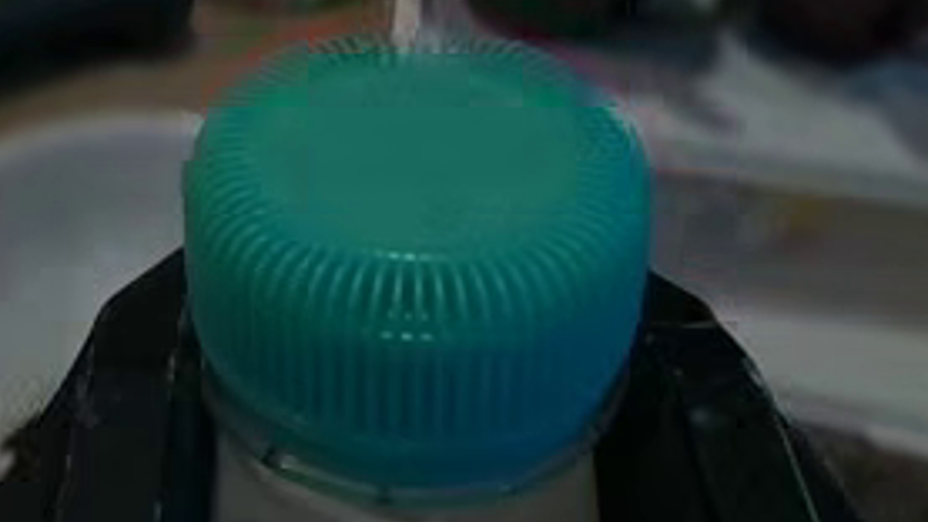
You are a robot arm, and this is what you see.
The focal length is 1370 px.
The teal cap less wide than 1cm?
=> No.
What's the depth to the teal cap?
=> ~7.4cm.
